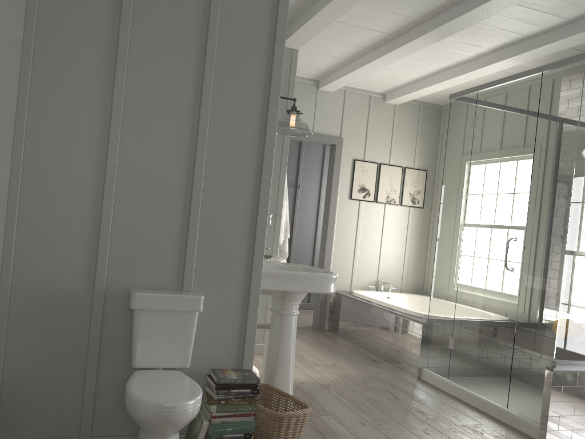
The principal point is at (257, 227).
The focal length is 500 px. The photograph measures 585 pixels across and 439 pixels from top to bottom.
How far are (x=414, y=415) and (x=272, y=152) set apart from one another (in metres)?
2.01

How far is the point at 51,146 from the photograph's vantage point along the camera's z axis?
7.25 feet

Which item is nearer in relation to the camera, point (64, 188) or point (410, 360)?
point (64, 188)

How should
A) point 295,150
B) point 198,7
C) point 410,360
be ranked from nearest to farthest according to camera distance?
point 198,7 → point 410,360 → point 295,150

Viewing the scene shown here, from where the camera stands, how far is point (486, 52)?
14.1ft

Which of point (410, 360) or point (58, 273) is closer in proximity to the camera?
point (58, 273)

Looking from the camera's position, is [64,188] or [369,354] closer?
[64,188]

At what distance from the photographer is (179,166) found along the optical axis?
7.83 feet

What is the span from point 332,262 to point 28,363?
4005mm

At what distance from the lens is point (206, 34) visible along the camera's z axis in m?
2.40

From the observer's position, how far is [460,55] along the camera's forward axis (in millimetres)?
4434

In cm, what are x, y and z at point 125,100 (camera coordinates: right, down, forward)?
(-60, -58, 230)

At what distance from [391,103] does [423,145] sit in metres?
0.67

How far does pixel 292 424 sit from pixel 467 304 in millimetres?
1893

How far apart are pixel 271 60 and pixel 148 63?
0.60 m

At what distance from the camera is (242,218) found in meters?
2.49

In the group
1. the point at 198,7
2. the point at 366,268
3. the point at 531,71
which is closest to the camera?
the point at 198,7

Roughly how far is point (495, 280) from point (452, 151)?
3.73 ft

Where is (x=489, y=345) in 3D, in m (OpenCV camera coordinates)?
(1.63, 0.83, 3.53)

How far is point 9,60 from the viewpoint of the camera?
190 centimetres

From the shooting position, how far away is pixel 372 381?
395cm

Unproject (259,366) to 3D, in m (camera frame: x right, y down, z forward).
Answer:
(0.01, 1.11, 4.05)

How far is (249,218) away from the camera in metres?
2.51
